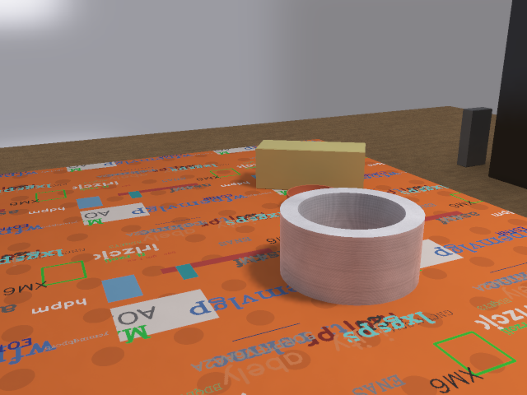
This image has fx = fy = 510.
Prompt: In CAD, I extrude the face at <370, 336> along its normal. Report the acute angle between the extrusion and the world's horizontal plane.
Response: 90°.

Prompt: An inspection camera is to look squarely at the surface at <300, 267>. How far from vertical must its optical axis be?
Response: 90°.

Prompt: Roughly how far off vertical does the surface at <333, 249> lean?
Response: 0°.

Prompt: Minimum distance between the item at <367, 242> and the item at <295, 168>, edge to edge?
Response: 0.132 metres.

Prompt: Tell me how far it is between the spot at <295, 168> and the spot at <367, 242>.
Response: 0.244 metres.

